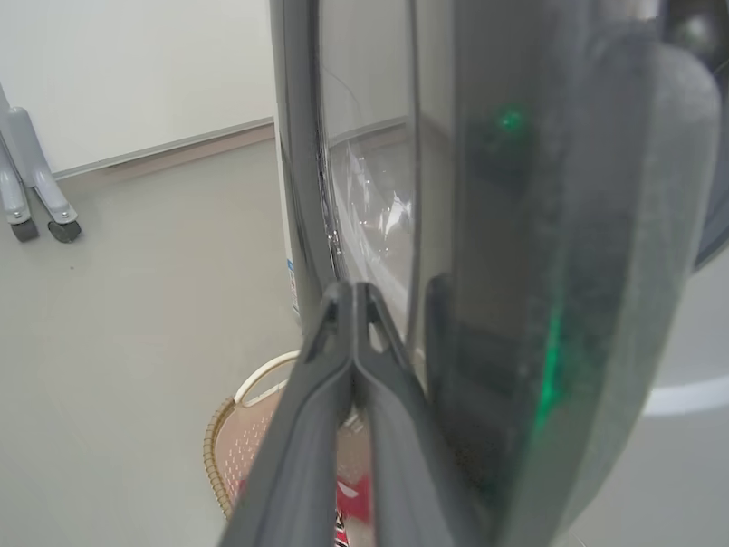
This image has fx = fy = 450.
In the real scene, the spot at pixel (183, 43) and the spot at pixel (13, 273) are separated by 603 mm, point to point.
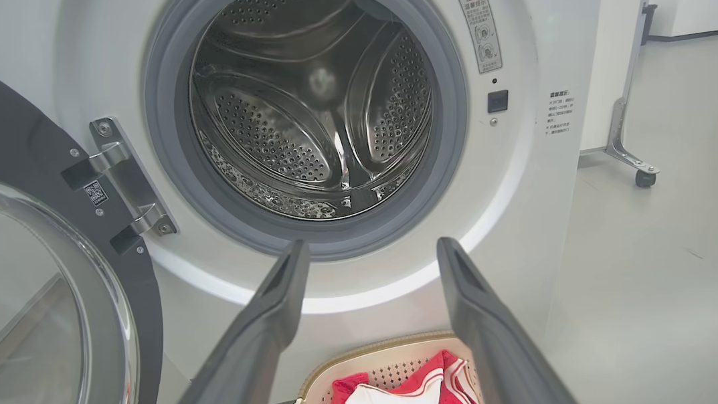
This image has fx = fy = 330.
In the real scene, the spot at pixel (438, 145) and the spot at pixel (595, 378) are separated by 479 mm, point to point.
